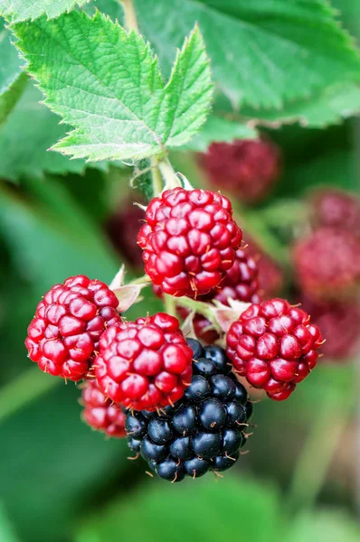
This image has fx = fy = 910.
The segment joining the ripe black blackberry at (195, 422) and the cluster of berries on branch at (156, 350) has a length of 1.6 cm.
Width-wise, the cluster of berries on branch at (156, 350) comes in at 4.4 cm.
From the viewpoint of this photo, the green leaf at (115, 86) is 16.1 cm away.
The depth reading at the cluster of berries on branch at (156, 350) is 14.5 cm.
